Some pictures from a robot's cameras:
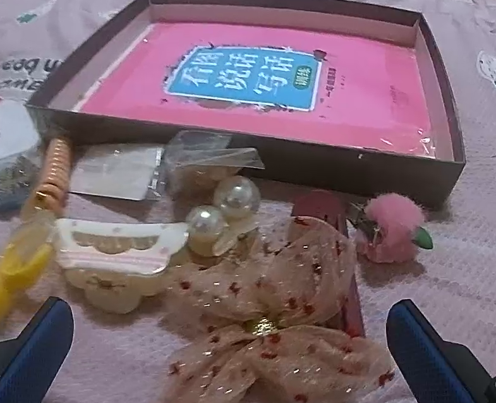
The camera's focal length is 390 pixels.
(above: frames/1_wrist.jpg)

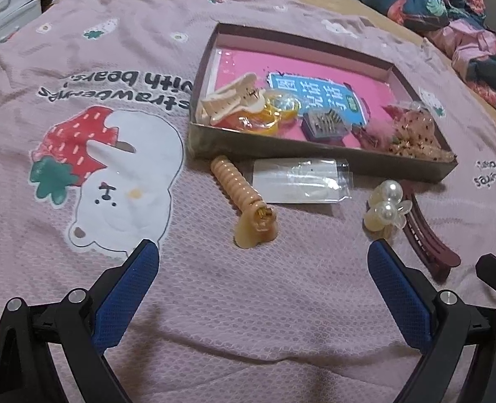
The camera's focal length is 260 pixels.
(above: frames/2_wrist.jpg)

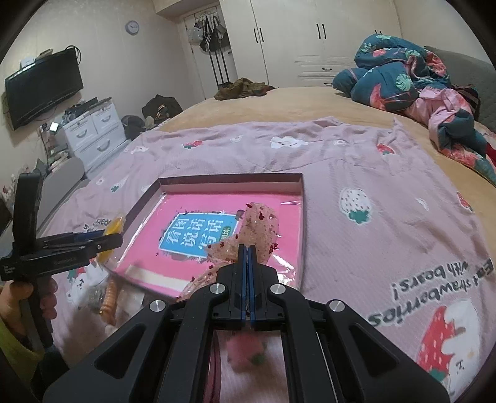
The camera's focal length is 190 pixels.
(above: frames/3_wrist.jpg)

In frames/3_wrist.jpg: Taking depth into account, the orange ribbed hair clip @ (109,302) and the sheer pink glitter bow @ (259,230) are 248 millimeters apart.
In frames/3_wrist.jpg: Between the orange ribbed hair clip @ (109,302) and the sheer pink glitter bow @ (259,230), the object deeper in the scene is the orange ribbed hair clip.
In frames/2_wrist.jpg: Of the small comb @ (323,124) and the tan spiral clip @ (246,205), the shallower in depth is the tan spiral clip.
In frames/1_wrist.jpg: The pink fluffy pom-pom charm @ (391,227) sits 183 millimeters from the camera.
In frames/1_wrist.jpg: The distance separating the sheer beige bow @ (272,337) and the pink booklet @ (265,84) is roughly 222 millimeters.
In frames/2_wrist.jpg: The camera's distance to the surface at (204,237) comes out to 179 millimeters.
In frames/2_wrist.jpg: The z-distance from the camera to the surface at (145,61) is 273 millimeters.
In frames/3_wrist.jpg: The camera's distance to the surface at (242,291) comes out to 82 millimeters.
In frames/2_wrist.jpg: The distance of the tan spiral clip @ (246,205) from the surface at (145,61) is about 238 millimeters.
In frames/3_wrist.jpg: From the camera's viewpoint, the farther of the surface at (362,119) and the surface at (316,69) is the surface at (316,69).
